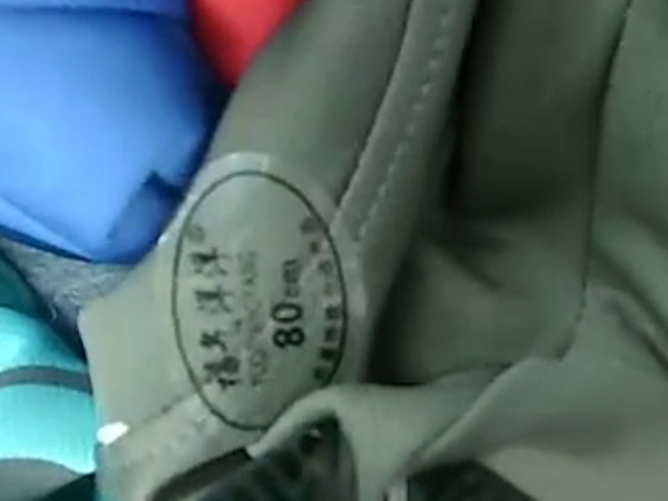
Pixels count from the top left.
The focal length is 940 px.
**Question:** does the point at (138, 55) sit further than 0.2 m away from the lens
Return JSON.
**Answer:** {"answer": false}

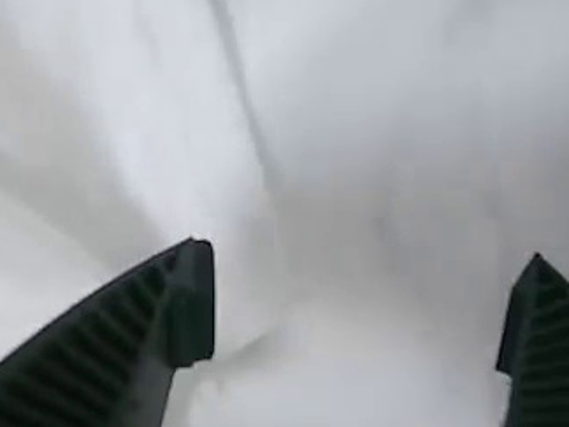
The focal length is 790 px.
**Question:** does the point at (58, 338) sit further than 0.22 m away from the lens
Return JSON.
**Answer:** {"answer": false}

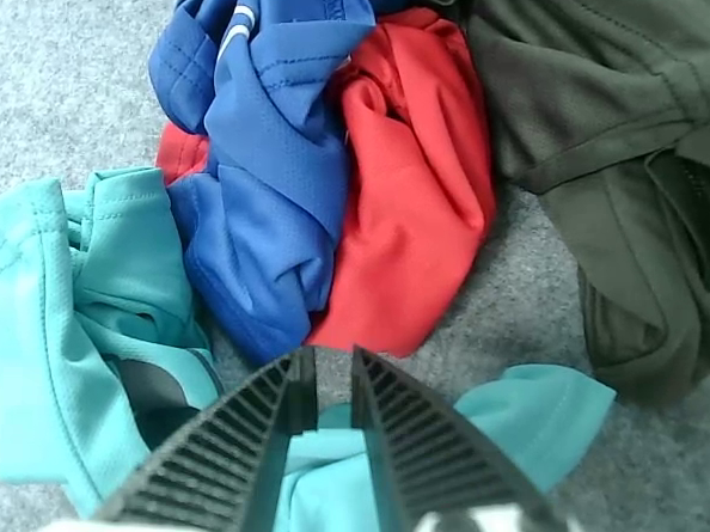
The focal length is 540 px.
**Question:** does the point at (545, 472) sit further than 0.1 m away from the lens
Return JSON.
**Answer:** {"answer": true}

